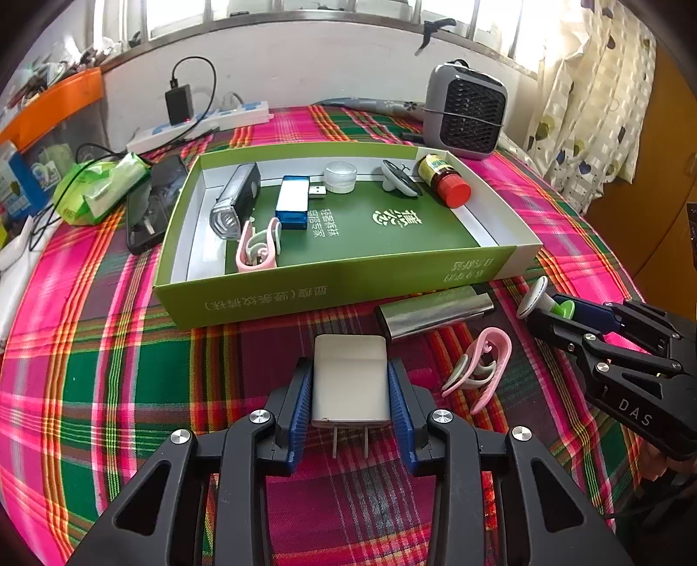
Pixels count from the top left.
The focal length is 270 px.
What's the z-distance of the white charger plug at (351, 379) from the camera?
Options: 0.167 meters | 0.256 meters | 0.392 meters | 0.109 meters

0.109 meters

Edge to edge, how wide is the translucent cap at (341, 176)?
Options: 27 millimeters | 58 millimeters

27 millimeters

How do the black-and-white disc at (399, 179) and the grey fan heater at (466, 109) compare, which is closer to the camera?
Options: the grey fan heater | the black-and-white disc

the black-and-white disc

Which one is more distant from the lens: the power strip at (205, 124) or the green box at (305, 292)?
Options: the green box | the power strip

the power strip

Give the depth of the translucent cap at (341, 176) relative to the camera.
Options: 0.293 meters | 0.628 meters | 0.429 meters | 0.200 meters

0.200 meters

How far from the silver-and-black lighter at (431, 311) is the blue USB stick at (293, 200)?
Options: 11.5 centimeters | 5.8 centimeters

11.5 centimeters

